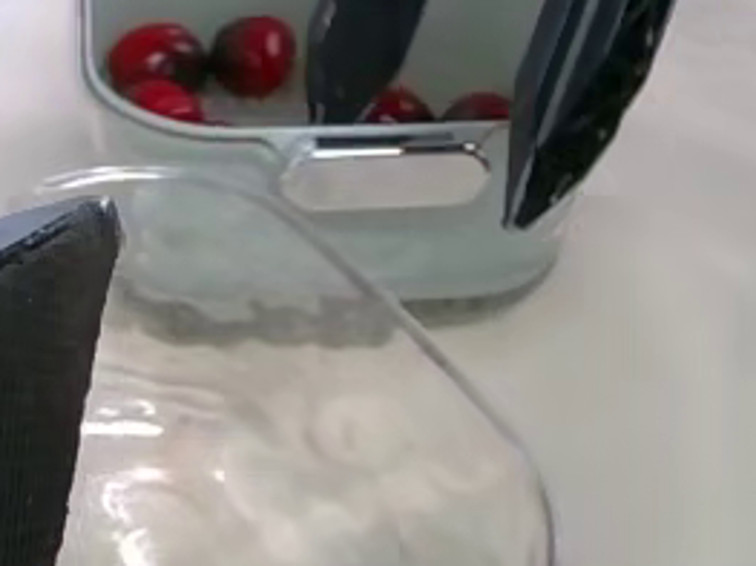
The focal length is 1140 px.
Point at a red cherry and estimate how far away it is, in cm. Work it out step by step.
Position in the image: (257, 50)
Opposite edges: (252, 18), (252, 96)
Size in the image = 96 − 18 = 78 px
Real size ≈ 2.7 cm
Depth = focal length × real size / size in the image = 1140 × 2.7 / 78 = 39.5 cm
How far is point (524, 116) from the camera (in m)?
0.224
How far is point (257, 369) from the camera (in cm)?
31.5
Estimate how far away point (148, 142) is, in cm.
27.6
